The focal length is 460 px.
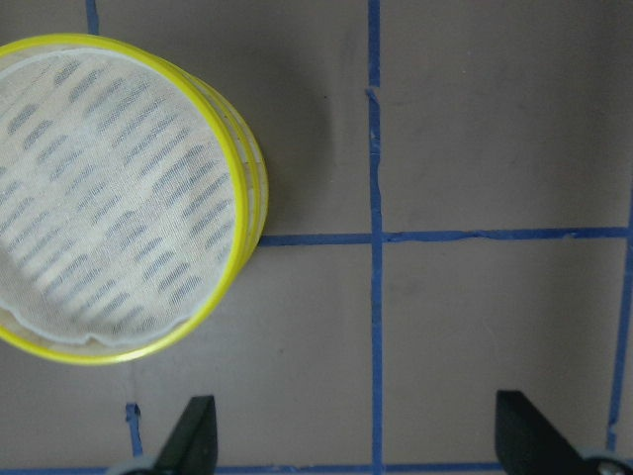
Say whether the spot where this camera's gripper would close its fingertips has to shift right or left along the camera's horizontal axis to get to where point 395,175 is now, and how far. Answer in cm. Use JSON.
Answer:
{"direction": "right", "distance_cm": 5.7}

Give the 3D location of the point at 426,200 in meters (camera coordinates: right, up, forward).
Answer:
(0.098, 0.034, 0.419)

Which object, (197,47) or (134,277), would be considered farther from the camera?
(197,47)

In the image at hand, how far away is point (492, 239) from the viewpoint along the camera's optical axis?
425 mm

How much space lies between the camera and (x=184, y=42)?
395 mm

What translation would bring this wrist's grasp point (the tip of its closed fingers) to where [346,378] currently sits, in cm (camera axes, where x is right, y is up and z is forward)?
(1.6, -8.1, 29.4)

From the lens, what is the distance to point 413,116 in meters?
0.405

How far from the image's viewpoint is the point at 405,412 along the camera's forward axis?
0.460 metres

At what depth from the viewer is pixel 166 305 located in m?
0.347

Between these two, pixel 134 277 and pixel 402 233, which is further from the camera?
pixel 402 233

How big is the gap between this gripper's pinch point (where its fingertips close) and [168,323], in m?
0.227

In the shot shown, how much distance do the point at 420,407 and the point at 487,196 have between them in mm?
216

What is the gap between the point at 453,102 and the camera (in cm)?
40.2

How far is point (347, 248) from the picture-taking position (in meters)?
0.429

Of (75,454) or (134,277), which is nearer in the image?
(134,277)

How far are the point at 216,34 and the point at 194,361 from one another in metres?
0.304

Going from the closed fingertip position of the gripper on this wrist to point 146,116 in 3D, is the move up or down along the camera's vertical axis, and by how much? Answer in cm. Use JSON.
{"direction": "up", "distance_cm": 14.2}

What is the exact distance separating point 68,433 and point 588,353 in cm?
52.8

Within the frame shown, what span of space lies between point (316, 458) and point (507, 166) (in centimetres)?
34.2

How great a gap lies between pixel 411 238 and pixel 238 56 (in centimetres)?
22.3

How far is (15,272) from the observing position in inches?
13.35

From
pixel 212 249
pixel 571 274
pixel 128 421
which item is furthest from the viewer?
pixel 128 421

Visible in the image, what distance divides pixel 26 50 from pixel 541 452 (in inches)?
13.21

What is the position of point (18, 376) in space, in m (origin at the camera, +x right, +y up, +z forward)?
(-0.302, -0.140, 0.460)

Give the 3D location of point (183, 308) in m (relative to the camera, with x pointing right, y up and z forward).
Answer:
(-0.102, -0.053, 0.347)

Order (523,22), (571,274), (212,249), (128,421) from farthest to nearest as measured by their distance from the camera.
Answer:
(128,421) → (571,274) → (523,22) → (212,249)

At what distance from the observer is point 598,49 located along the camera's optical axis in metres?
0.392
